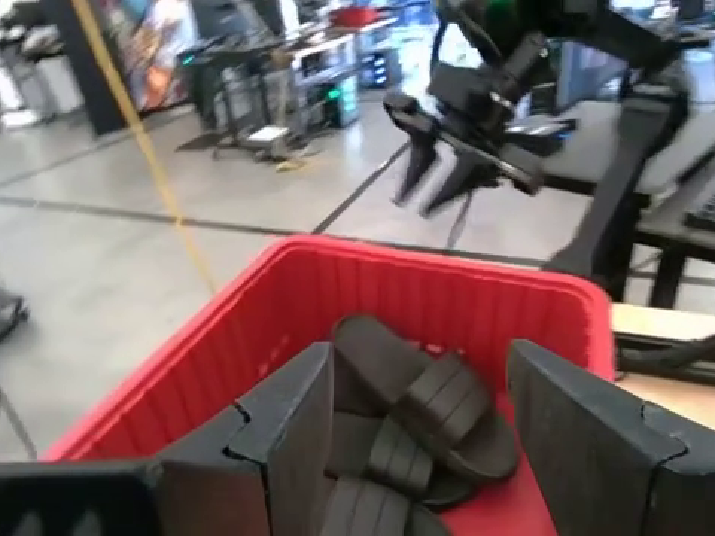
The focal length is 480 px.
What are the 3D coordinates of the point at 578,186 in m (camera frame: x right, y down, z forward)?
(0.485, -0.178, 1.035)

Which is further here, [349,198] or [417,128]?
[349,198]

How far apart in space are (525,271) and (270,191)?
3.380m

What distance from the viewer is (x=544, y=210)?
304.2 cm

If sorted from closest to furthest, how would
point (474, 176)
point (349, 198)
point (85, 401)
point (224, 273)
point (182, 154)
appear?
point (474, 176)
point (85, 401)
point (224, 273)
point (349, 198)
point (182, 154)

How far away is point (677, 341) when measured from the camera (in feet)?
2.362

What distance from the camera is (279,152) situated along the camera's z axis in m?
4.422

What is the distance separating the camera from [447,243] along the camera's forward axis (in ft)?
9.207

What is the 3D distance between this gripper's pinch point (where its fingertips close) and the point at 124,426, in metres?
0.425

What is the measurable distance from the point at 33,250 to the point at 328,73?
3.262 meters

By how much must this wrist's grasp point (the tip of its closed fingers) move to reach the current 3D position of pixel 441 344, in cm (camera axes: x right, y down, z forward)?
(10.4, 8.7, 55.9)

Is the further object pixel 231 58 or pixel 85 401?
pixel 231 58

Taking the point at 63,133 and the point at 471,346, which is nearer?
the point at 471,346

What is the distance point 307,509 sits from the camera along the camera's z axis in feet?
0.269

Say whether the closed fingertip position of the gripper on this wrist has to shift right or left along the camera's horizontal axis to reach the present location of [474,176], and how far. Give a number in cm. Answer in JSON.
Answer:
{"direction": "right", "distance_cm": 10.3}

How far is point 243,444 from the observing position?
0.203 feet

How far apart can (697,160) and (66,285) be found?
3079 millimetres

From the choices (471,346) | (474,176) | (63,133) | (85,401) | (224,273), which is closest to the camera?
(474,176)

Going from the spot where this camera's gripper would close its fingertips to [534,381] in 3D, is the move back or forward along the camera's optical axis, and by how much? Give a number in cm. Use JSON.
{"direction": "back", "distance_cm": 2.0}

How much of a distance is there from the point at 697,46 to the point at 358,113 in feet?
10.856

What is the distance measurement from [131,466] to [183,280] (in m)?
2.908

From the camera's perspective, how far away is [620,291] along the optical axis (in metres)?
1.046

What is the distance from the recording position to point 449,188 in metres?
0.485

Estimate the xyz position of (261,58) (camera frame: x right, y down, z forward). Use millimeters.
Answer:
(-838, -1839, 4271)

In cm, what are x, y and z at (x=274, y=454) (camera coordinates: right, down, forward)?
(-1.1, 2.5, 6.3)

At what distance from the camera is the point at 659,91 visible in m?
0.600

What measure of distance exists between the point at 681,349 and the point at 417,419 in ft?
1.369
